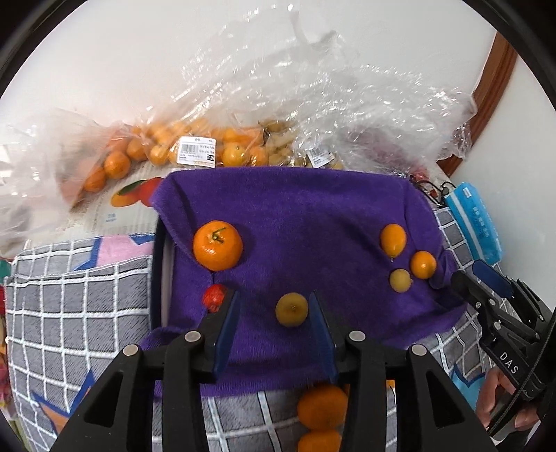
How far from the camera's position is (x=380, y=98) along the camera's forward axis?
194 mm

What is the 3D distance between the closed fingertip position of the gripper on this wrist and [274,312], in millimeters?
54

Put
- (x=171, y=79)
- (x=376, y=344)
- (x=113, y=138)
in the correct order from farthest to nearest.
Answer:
(x=113, y=138) → (x=171, y=79) → (x=376, y=344)

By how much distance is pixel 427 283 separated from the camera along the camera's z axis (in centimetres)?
21.5

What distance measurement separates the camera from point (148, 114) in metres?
0.223

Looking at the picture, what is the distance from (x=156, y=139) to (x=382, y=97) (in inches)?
11.71

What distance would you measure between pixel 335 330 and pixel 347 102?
25.5 cm

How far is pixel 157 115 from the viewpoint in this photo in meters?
0.213

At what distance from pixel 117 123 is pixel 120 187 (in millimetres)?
128

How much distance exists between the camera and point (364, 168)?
0.267 meters

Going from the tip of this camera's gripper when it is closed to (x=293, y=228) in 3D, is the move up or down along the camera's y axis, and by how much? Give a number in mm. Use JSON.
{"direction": "up", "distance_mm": 48}

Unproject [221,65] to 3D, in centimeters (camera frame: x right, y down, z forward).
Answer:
(-6.1, -20.2, 17.7)

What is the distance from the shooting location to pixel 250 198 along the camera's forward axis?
0.229m

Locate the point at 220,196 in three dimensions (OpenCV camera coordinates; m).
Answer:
(-0.057, -0.048, 0.218)

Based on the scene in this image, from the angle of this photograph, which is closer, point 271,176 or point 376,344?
point 376,344

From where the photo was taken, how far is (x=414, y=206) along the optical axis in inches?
9.96

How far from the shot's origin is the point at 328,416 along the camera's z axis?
11.5 cm

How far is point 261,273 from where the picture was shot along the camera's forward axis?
194mm

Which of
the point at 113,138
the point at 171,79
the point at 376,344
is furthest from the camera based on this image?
the point at 113,138

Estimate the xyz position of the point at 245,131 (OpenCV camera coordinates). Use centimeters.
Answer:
(-3.7, -14.2, 25.0)

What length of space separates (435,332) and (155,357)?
0.871ft

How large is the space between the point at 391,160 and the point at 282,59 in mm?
208

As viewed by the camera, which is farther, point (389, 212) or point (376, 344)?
point (389, 212)

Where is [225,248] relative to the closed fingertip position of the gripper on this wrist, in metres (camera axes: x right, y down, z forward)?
(-0.038, -0.030, 0.035)

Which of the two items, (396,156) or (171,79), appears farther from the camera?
(396,156)

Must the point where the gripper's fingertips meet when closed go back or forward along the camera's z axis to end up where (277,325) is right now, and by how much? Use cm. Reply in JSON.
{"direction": "forward", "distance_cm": 4.1}

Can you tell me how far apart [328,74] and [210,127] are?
16.6 centimetres
